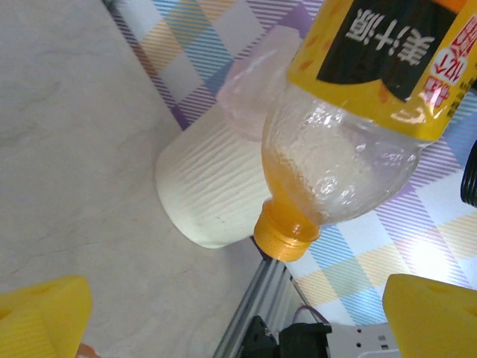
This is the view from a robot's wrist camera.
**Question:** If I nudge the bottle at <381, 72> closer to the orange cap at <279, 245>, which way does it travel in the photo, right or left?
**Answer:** left

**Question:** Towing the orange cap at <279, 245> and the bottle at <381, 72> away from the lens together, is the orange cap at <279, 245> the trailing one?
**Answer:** no

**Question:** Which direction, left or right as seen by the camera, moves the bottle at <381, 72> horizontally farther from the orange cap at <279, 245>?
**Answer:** right

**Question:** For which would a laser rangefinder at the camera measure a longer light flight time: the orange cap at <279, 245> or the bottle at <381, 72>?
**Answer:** the orange cap

